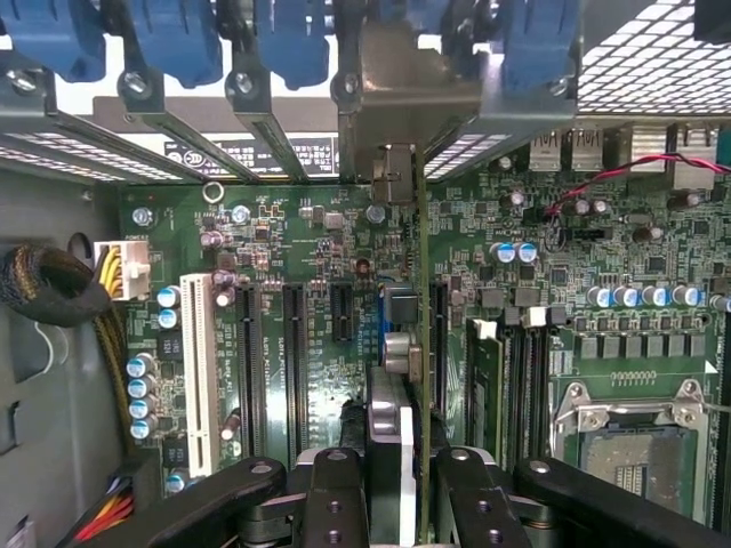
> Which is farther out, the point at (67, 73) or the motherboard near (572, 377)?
motherboard near (572, 377)
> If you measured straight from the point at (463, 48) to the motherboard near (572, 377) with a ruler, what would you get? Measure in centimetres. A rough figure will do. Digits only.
17
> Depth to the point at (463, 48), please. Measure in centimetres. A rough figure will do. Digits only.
9
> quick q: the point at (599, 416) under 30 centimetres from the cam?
yes
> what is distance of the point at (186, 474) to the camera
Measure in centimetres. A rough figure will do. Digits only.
20
